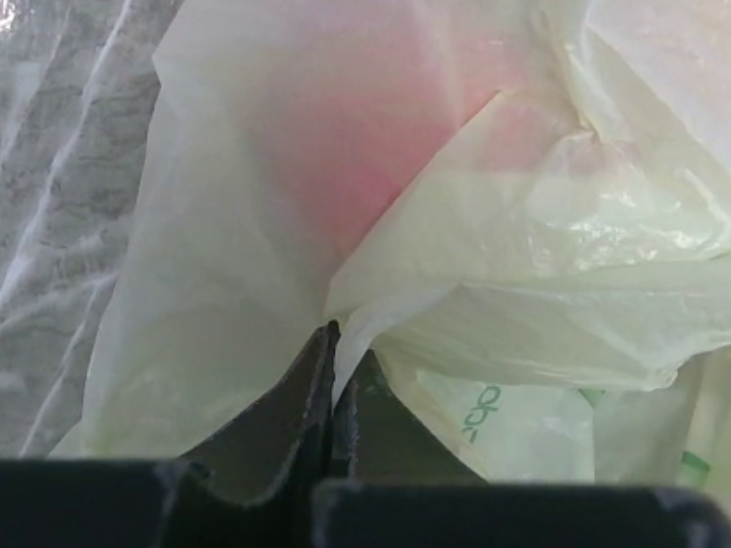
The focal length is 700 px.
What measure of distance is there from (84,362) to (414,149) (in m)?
0.101

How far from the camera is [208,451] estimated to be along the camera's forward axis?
0.084 metres

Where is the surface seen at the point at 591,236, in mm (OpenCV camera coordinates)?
(50, -8, 153)

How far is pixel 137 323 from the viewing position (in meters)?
0.180

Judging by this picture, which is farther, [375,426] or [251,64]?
[251,64]

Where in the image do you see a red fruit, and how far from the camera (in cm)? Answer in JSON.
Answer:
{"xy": [357, 135], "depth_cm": 17.8}

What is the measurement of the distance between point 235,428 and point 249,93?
10.5cm

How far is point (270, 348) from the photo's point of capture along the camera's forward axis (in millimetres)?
181

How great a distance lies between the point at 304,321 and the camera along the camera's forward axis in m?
0.181

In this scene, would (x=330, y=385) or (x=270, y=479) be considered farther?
(x=330, y=385)

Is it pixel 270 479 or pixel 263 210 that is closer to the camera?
pixel 270 479

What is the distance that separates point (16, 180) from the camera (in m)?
0.163

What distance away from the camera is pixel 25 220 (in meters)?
0.166

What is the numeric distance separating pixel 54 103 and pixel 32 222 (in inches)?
1.14

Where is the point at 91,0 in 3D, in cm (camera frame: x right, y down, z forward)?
(-6.5, -6.4, 16.2)

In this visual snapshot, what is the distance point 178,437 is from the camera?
0.588ft

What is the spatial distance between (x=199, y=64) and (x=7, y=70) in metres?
0.043

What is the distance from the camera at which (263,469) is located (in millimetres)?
77
